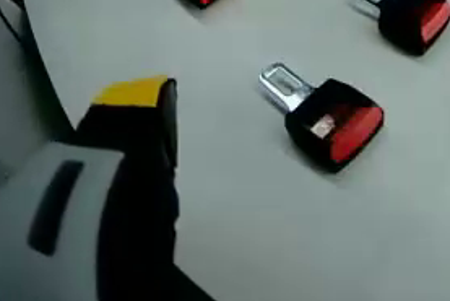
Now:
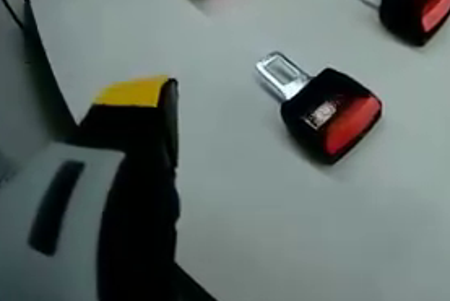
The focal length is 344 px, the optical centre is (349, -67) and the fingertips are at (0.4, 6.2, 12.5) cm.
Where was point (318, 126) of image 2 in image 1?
[323, 135]
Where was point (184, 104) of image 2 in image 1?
[182, 108]
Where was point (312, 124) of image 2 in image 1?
[318, 133]
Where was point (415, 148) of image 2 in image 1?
[416, 156]
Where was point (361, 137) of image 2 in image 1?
[364, 146]
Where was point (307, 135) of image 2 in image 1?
[312, 145]
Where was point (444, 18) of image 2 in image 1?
[442, 28]
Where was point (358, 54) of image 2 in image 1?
[358, 65]
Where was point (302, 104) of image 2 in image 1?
[307, 115]
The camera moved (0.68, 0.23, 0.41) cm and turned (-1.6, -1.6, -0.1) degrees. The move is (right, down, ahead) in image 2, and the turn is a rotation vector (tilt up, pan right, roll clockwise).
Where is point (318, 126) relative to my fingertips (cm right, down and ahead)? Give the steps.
Match in image 1: (323, 135)
Lens distortion: large, but it mostly cancels out here
With the camera's turn undone = (323, 135) rotated by (1.6, 1.6, 0.1) degrees = (333, 122)
Shift in x = 333 − 318 = 15 px
Pixels from centre = 333 − 349 = -16 px
Depth = (focal length × move right − pixels from centre × move ahead) / shift = (344 × 0.68 − (-16) × 0.41) / 15 = (233.92 − (-6.56)) / 15 = 240.48 / 15 = 16.0 cm
Right of the camera ≈ -1.6 cm
Down from the camera ≈ 10.1 cm
Offset = (right, down, depth) − fingertips = (-1.6, 10.1, 16.0) − (0.4, 6.2, 12.5) = (-2.0, 3.9, 3.5) cm
Is that point where the fingertips would close? no
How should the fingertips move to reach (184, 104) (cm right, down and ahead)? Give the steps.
Match in image 1: (182, 108)
Lens distortion: too large to triangulate
Depth by eye ≈ 20.3 cm
Right of the camera ≈ -11.8 cm
Down from the camera ≈ 12.3 cm
Offset = (right, down, depth) − fingertips = (-11.8, 12.3, 20.3) − (0.4, 6.2, 12.5) = (-12.2, 6.1, 7.8) cm
Is that point where the fingertips would close? no
